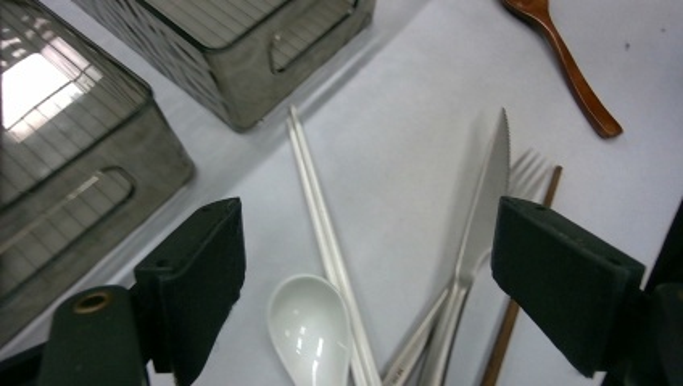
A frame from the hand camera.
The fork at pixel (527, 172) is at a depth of 24.2 cm.
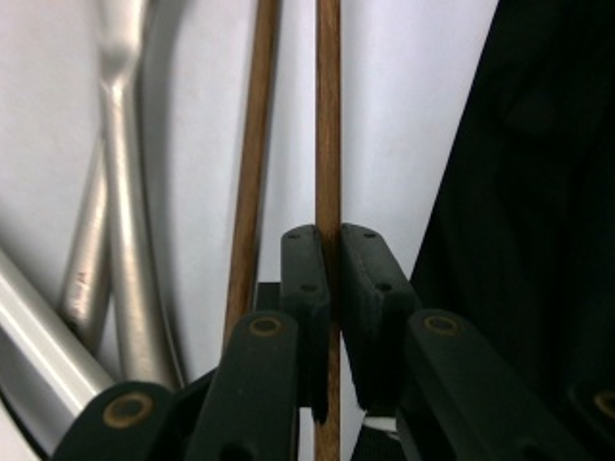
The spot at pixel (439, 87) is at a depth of 12.6 cm.
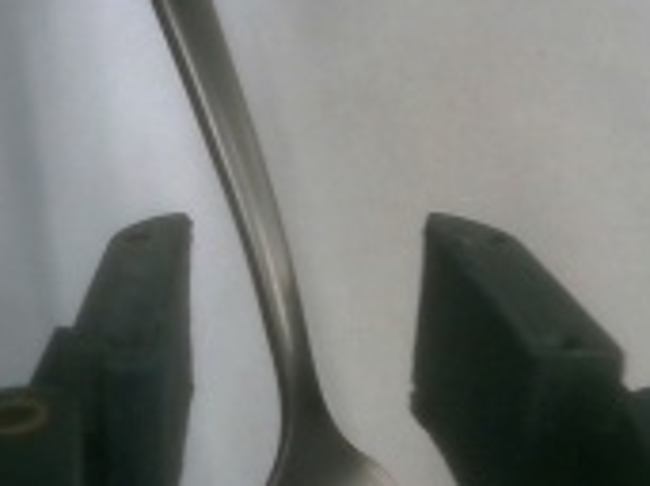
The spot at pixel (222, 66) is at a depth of 11.2 cm.
